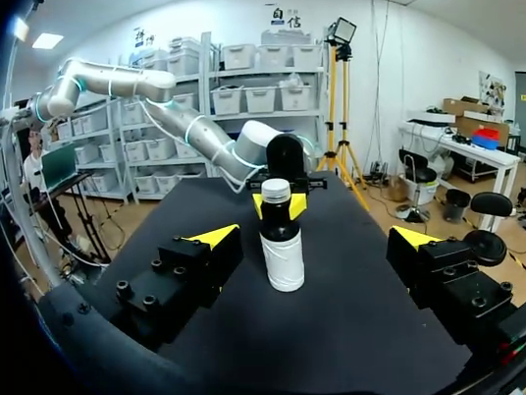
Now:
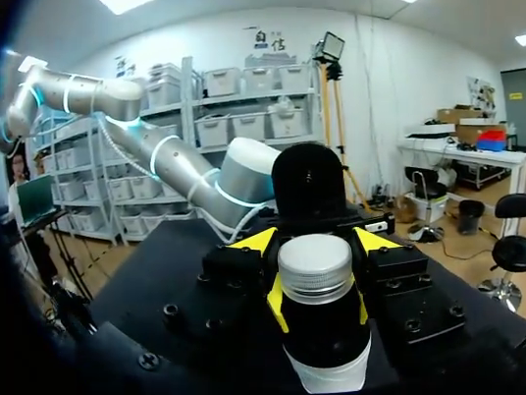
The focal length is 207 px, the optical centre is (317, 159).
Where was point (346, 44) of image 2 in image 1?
[359, 28]
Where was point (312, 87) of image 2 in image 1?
[322, 67]
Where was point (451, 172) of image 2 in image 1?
[449, 160]
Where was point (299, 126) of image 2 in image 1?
[307, 101]
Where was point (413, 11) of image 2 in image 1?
[430, 1]
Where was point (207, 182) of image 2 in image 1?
[227, 149]
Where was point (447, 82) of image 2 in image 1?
[457, 73]
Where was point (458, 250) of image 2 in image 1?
[439, 234]
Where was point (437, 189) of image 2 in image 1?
[427, 174]
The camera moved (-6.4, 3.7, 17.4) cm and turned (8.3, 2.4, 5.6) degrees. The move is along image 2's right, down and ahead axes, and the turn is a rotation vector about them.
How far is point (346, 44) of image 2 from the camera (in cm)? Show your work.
In image 1: (359, 28)
Lens distortion: too large to triangulate
Depth ≈ 226.1 cm
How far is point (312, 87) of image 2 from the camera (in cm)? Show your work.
In image 1: (322, 67)
Lens distortion: too large to triangulate
Depth ≈ 173.9 cm
